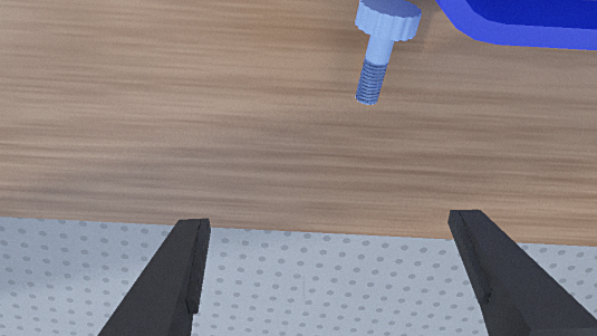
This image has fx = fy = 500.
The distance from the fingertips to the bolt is 2.3 inches.
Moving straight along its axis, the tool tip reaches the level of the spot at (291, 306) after 1.9 inches.
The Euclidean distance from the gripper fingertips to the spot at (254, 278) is 4.1 inches.
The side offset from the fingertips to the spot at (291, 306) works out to 0.4 inches to the left.
